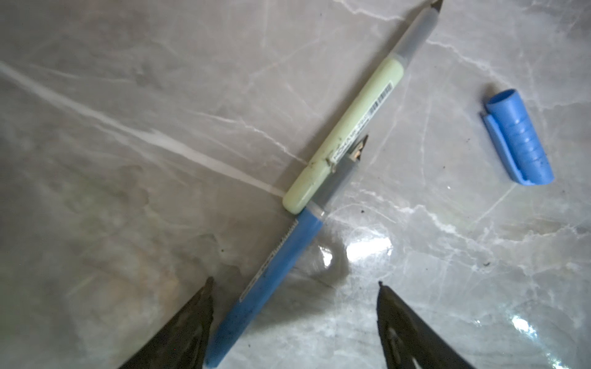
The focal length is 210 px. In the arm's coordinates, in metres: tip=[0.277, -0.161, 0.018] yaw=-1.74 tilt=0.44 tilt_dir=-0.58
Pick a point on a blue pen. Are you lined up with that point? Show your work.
Blue pen: at (300, 235)
Going straight down, the gripper lands at: (288, 287)
Error right in the picture ≈ 0.004 m
Error up in the picture ≈ 0.028 m
Picture right, in the arm's axes = (cos(yaw), sin(yaw)) = (cos(-1.74), sin(-1.74)) = (-0.168, -0.986)
Picture up, in the arm's axes = (-sin(yaw), cos(yaw)) = (0.986, -0.168)
Move = error right × picture right + error up × picture up = 0.004 × (-0.168, -0.986) + 0.028 × (0.986, -0.168) = (0.027, -0.009) m
Target = tip + move = (0.277, -0.161) + (0.027, -0.009) = (0.304, -0.170) m
Distance to move = √(0.027² + (-0.009)²) = 0.028 m
Lined up (within 0.02 m)? 0.028 ≥ 0.02, so no
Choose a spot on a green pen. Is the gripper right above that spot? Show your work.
Green pen: at (388, 73)
Going straight down, the gripper lands at: (288, 287)
Error right in the picture ≈ 0.045 m
Error up in the picture ≈ 0.098 m
Picture right, in the arm's axes = (cos(yaw), sin(yaw)) = (cos(-1.74), sin(-1.74)) = (-0.168, -0.986)
Picture up, in the arm's axes = (-sin(yaw), cos(yaw)) = (0.986, -0.168)
Move = error right × picture right + error up × picture up = 0.045 × (-0.168, -0.986) + 0.098 × (0.986, -0.168) = (0.089, -0.061) m
Target = tip + move = (0.277, -0.161) + (0.089, -0.061) = (0.366, -0.222) m
Distance to move = √(0.089² + (-0.061)²) = 0.108 m
Lined up (within 0.02 m)? 0.108 ≥ 0.02, so no
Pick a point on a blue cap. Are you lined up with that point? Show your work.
Blue cap: at (508, 122)
Going straight down, the gripper lands at: (288, 287)
Error right in the picture ≈ 0.119 m
Error up in the picture ≈ 0.080 m
Picture right, in the arm's axes = (cos(yaw), sin(yaw)) = (cos(-1.74), sin(-1.74)) = (-0.168, -0.986)
Picture up, in the arm's axes = (-sin(yaw), cos(yaw)) = (0.986, -0.168)
Move = error right × picture right + error up × picture up = 0.119 × (-0.168, -0.986) + 0.080 × (0.986, -0.168) = (0.059, -0.131) m
Target = tip + move = (0.277, -0.161) + (0.059, -0.131) = (0.336, -0.292) m
Distance to move = √(0.059² + (-0.131)²) = 0.144 m
Lined up (within 0.02 m)? 0.144 ≥ 0.02, so no
